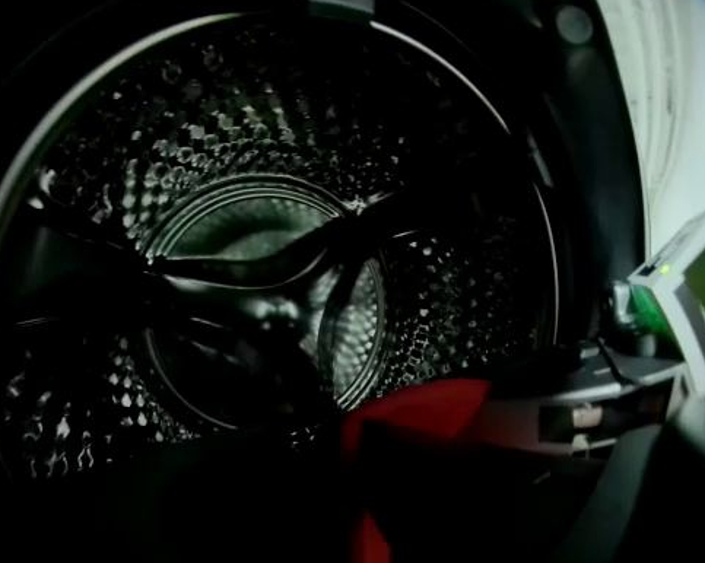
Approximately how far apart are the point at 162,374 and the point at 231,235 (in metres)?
0.278

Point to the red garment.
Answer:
[412,413]

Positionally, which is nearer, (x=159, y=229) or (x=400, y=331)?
(x=159, y=229)

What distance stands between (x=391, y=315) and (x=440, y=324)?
117 mm

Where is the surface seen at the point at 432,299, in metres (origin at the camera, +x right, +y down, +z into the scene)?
(0.156, 0.033, 0.420)

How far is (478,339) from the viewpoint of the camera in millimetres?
345

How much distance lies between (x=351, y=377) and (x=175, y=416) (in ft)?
1.185

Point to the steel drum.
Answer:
(259, 273)

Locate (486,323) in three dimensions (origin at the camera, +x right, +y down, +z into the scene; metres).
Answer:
(0.223, 0.063, 0.339)

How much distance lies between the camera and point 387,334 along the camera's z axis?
0.499 meters

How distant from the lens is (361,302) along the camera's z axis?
1.579ft

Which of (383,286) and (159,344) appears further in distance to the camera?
(383,286)

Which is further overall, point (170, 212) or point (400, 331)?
point (400, 331)

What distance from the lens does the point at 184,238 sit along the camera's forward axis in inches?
12.18

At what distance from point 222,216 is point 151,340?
25.3 centimetres

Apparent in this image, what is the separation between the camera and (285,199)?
0.408m

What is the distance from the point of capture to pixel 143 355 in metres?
0.248

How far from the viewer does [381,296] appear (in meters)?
0.501

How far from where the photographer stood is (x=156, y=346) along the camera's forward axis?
269mm
